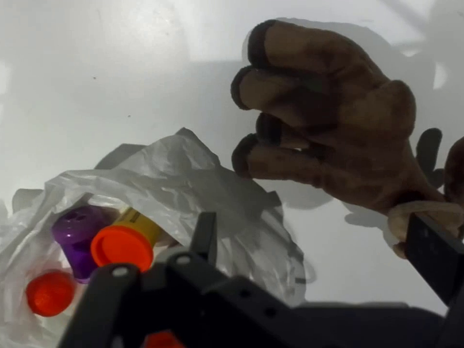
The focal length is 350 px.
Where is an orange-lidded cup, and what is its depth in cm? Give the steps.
Location: (123, 242)
Edges: (100, 231), (153, 251)
Size in the image = sqrt((153 - 100)**2 + (251 - 231)**2) = 57 px
Physical size ~ 4.5 cm
Depth = focal length * physical size / size in the image = 350 * 4.5 / 57 = 27.6 cm
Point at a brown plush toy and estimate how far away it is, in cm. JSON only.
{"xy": [329, 143], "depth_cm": 21.4}
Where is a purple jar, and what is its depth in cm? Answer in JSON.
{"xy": [76, 227], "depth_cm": 30.6}
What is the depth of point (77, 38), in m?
0.27
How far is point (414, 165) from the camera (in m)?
0.23
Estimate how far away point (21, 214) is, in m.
0.27
